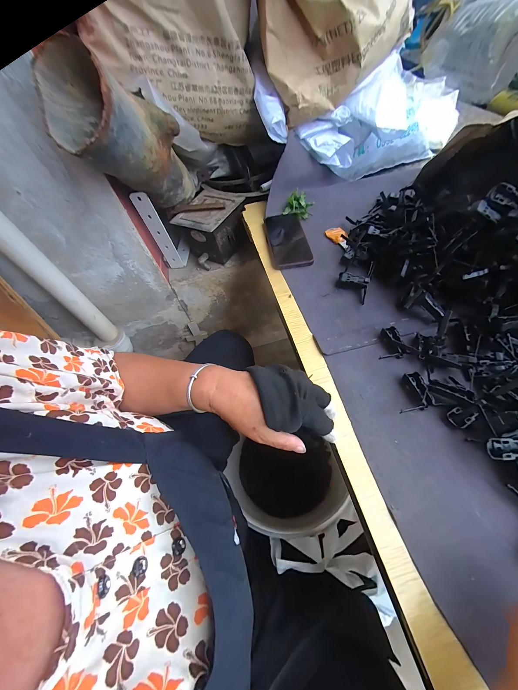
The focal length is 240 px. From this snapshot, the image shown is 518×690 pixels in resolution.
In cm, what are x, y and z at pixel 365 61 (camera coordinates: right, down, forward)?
(21.0, -55.7, 48.1)

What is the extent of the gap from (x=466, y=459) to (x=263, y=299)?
601mm

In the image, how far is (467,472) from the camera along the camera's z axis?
273mm

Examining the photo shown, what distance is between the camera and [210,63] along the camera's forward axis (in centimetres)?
43.5

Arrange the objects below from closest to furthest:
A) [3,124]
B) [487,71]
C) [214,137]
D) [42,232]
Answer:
[3,124], [42,232], [214,137], [487,71]

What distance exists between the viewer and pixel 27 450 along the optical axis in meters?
0.166

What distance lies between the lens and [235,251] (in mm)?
655

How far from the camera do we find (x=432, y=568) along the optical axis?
230 mm

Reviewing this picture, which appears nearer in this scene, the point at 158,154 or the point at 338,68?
the point at 158,154

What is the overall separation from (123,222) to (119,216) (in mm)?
13

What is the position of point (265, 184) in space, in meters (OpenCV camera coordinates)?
(0.015, -0.385, 0.587)

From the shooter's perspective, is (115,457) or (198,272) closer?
(115,457)

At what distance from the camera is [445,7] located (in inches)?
51.60

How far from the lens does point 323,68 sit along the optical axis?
48.9cm

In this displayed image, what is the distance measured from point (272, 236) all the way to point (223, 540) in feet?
2.303

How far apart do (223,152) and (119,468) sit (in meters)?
0.703

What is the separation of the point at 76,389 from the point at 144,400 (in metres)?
0.083

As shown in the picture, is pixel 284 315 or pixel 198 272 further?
pixel 198 272

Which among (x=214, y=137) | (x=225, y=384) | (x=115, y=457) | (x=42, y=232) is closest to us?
(x=115, y=457)

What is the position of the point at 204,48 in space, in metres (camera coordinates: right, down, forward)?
(-0.093, -0.510, 0.420)

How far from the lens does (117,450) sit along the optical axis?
0.209 meters

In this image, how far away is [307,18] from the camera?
1.386 ft

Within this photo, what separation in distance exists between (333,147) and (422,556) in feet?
2.449
